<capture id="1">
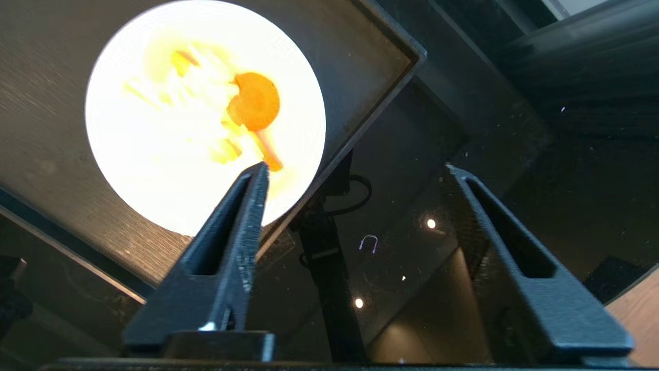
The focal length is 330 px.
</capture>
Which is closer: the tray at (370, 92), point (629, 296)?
The tray at (370, 92)
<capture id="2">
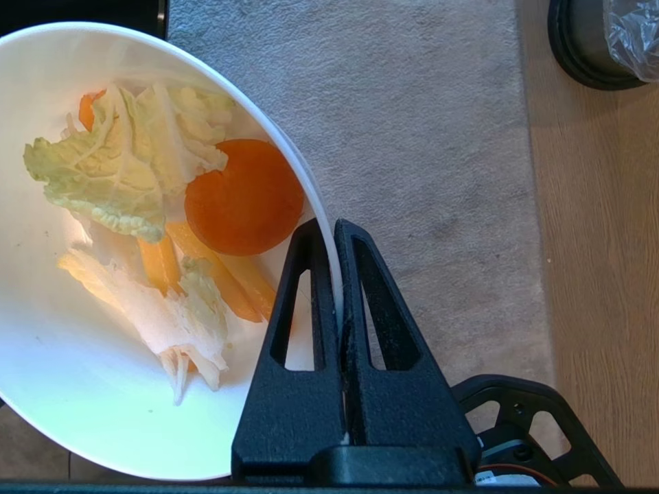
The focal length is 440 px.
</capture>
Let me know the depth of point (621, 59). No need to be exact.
Roughly 51 centimetres
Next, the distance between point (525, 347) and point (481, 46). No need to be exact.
Roughly 54 centimetres
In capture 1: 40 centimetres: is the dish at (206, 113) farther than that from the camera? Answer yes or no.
No
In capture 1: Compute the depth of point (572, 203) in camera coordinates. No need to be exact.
Roughly 25 centimetres
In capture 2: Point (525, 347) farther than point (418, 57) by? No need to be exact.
Roughly 13 centimetres
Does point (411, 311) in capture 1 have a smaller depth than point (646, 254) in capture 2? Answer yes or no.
Yes
